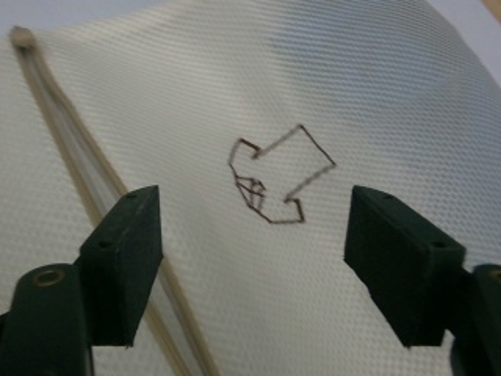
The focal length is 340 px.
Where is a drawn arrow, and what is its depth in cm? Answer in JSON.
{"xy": [296, 146], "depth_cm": 21.1}
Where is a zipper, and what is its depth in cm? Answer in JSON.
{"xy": [96, 180], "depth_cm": 17.7}
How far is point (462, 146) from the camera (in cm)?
21.1
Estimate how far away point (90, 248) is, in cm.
6.8
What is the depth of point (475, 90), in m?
0.22
